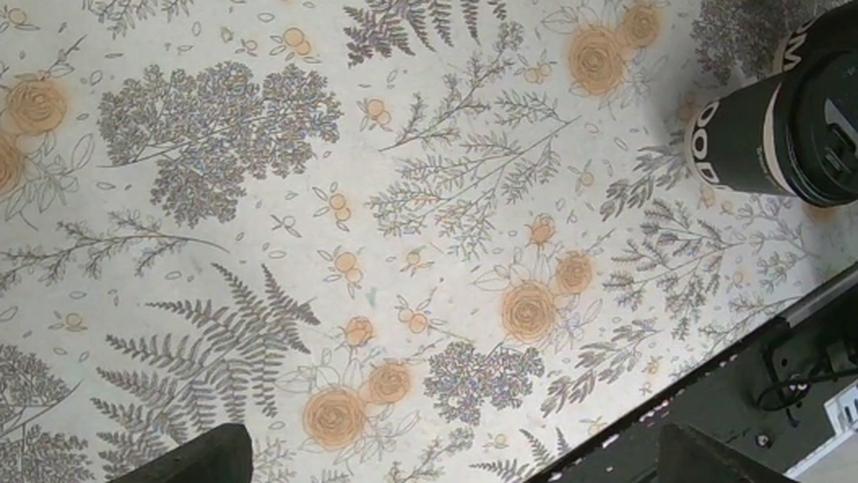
1. If this photo were rotated 180 degrees, would the cup end up left of centre?
(A) no
(B) yes
B
2. If the two vertical halves of the frame changed places, would the cup be found to the right of the centre line?
(A) no
(B) yes
A
